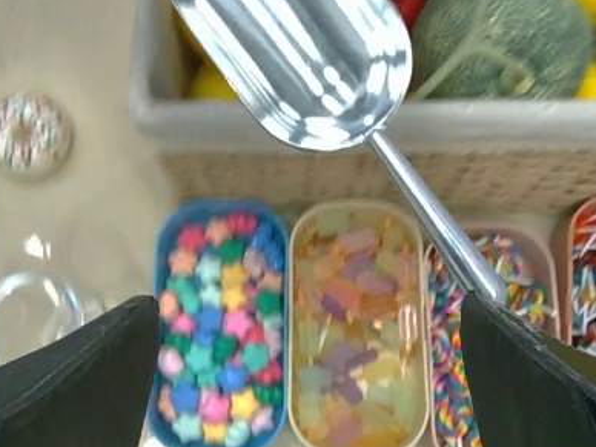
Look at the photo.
Suppose a robot drags the melon a little to the right. Relative to the image, is that away from the centre or toward the centre?
away from the centre
For someone behind the camera facing the same way, is the fruit basket @ x=504, y=154 on their left-hand side?
no
If the gripper moved sideways into the melon, which side of the gripper, right or left, would lead into the contact, as the camera sees it?
right
To bring the blue tray @ x=200, y=211 to the middle of the view, should the image content be dragged left or right?
right
